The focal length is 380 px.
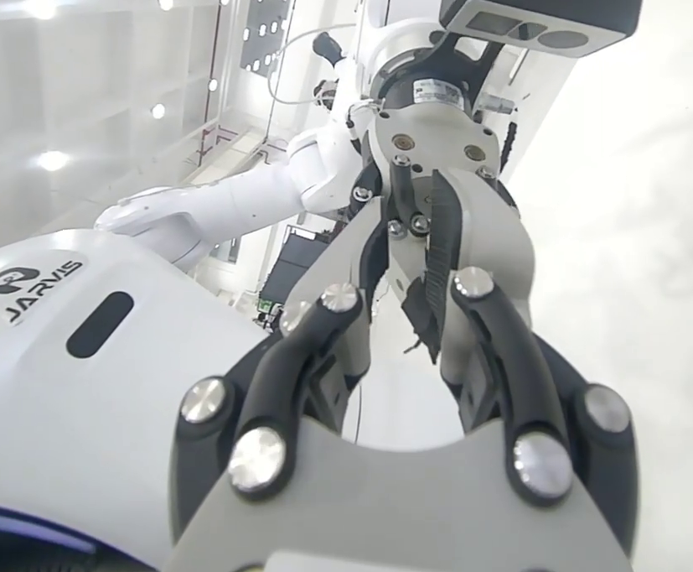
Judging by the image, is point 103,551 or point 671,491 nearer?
point 671,491

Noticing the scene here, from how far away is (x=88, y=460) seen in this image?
1.182 ft

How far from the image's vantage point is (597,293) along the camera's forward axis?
15.94 inches

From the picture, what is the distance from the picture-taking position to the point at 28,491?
345 mm

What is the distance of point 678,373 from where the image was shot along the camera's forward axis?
303 millimetres

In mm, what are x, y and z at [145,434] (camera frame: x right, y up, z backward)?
(-159, -112, -376)

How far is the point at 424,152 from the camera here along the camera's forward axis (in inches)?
7.75

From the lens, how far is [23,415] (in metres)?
0.348

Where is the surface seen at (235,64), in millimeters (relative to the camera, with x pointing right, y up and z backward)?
(-2471, 4905, -7776)

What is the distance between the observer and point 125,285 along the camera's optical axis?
413mm

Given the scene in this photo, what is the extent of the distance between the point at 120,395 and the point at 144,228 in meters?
0.245

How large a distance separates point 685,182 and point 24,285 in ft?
2.004

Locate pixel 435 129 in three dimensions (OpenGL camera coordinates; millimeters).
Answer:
(53, 93, -204)

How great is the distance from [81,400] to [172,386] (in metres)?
0.062

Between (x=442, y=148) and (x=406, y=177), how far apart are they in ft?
0.106

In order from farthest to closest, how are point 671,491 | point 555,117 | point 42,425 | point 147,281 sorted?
point 555,117
point 147,281
point 42,425
point 671,491

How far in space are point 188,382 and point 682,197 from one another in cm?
50.5

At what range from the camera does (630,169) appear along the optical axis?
379mm

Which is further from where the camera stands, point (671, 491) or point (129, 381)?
point (129, 381)

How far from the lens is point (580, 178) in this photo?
1.530 ft

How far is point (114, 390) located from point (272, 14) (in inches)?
349.06

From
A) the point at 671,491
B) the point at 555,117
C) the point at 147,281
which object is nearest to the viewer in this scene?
the point at 671,491
